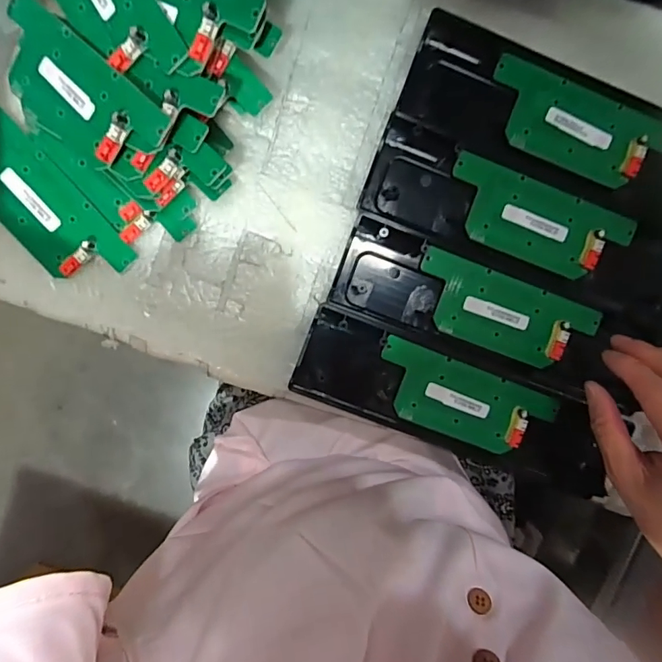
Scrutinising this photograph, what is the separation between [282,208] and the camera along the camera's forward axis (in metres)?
0.336

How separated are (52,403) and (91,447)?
14.4 centimetres

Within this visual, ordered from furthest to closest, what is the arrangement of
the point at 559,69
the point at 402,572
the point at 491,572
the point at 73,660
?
the point at 559,69, the point at 491,572, the point at 402,572, the point at 73,660

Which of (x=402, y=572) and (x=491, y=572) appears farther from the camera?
(x=491, y=572)

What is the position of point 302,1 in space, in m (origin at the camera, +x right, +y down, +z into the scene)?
(-0.020, -0.225, 0.325)

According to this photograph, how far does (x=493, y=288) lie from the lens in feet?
1.105

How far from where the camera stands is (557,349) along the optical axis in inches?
13.31

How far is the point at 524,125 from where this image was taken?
0.328m

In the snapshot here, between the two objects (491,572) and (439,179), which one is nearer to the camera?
(491,572)

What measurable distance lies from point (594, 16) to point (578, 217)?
14.4 centimetres

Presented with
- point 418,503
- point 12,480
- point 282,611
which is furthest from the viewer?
point 12,480

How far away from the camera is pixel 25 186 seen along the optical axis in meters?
0.326

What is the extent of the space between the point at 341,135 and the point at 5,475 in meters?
1.287

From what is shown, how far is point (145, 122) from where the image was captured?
279 millimetres

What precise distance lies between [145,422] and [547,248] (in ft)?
3.535

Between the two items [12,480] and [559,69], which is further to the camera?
[12,480]

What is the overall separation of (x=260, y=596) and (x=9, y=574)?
4.225ft

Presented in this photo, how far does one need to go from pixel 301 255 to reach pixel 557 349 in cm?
19.8

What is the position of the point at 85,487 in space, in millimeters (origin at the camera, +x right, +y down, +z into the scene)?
(-635, 404, 1213)

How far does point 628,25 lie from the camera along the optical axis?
0.339m

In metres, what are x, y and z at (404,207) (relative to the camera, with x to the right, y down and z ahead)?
(0.053, -0.089, 0.337)

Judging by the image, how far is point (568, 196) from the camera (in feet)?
1.098

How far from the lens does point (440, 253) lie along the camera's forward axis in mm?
335
